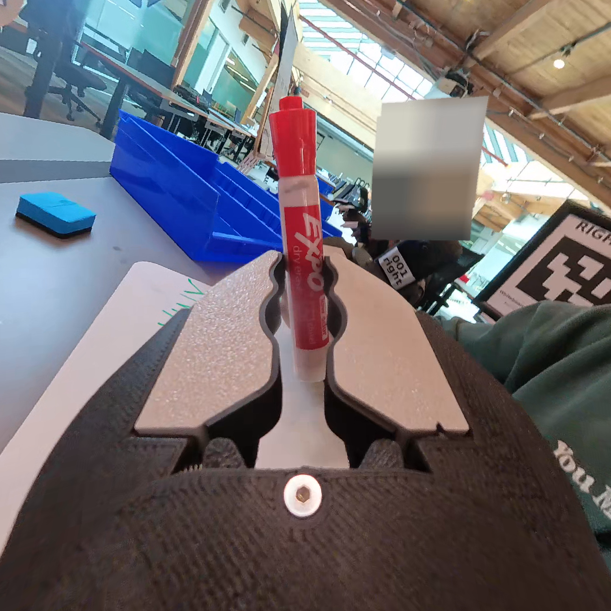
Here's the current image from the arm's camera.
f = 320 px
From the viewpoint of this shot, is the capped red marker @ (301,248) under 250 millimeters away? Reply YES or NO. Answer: YES
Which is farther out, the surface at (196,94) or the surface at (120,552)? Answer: surface at (196,94)
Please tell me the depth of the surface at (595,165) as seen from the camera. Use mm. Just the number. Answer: 4583
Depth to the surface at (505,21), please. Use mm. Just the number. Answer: 3401
